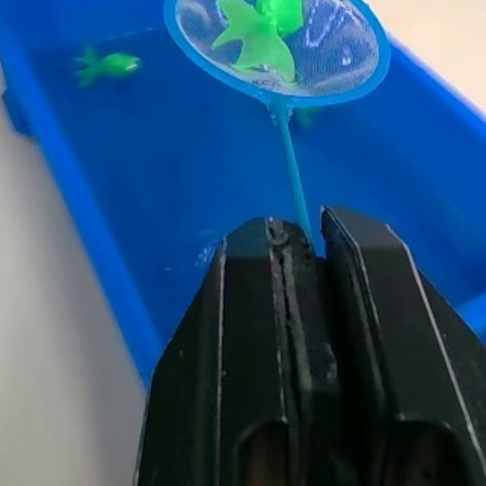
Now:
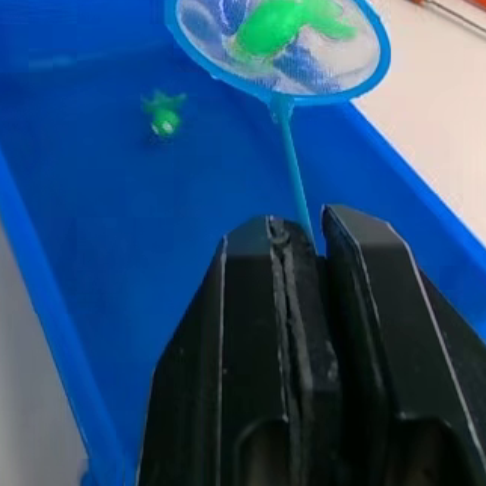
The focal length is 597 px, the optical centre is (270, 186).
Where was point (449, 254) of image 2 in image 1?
out of view
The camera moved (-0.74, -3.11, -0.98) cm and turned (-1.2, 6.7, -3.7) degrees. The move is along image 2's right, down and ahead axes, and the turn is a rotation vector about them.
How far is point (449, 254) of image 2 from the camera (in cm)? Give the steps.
In image 1: out of view, so can't triangulate
Estimated depth ≈ 30.1 cm
